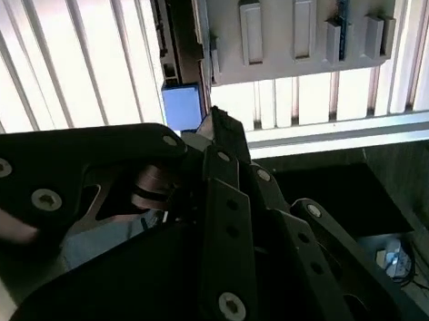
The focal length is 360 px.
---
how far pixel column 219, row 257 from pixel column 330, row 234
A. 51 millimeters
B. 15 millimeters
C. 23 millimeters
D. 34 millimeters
A
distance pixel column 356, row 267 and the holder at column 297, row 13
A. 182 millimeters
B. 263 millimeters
B
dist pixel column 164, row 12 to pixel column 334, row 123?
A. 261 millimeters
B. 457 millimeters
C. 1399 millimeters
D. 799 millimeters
A
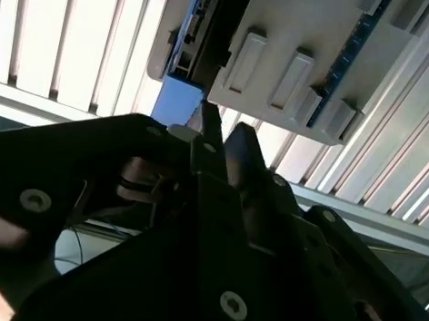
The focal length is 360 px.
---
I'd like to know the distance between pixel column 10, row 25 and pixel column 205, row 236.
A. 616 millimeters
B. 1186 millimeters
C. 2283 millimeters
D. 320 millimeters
D
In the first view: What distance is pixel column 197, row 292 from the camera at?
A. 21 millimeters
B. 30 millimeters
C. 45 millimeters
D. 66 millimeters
D
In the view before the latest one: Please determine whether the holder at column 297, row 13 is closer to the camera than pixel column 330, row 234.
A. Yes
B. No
B
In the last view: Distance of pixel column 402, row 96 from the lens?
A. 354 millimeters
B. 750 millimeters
A
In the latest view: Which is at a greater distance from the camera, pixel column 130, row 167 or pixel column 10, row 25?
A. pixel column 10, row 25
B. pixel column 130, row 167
A
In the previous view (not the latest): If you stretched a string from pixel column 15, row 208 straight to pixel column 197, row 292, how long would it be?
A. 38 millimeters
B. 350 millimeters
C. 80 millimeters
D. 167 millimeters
A
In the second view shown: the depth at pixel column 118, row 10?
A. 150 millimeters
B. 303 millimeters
B
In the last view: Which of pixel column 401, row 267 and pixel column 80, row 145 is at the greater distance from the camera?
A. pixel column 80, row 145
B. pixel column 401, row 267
B
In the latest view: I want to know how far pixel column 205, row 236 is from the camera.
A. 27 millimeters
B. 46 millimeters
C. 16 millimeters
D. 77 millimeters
D
